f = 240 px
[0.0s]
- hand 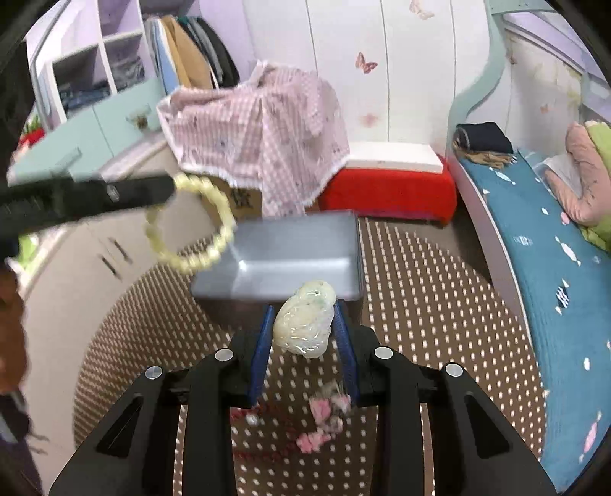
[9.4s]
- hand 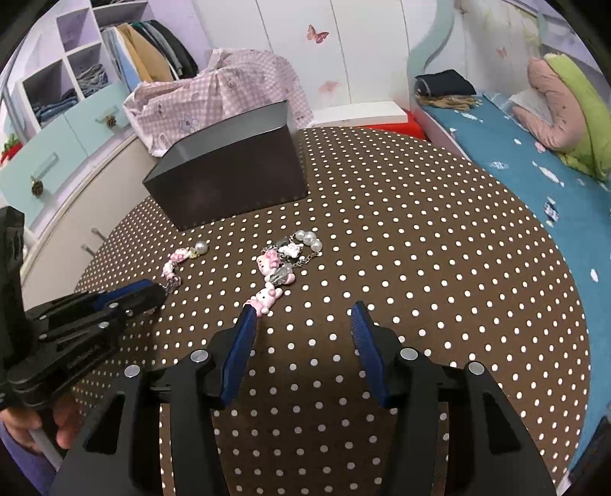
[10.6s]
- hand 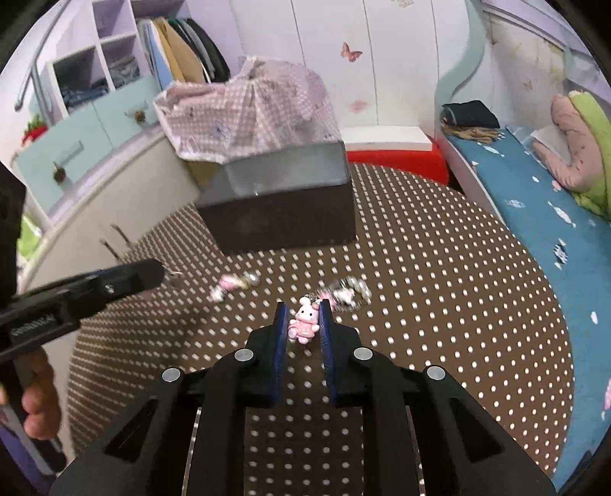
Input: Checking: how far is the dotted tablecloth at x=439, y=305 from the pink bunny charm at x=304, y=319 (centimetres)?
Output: 11.1
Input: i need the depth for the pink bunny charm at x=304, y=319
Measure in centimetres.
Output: 13.0
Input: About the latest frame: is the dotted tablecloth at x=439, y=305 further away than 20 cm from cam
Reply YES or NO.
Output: NO.
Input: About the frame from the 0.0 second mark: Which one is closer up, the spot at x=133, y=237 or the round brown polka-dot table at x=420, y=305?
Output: round brown polka-dot table at x=420, y=305
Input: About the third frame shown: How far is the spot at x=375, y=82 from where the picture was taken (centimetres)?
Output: 108.1
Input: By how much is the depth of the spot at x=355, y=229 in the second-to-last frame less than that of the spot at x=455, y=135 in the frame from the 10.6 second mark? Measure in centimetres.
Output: 79.7
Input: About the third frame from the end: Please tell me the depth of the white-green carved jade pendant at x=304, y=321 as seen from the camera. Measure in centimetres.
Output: 12.0
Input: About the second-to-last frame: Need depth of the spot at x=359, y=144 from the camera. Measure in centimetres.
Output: 24.5
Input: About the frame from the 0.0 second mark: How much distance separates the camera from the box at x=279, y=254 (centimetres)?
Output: 27.4
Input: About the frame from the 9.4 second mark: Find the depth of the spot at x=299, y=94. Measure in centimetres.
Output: 106.1
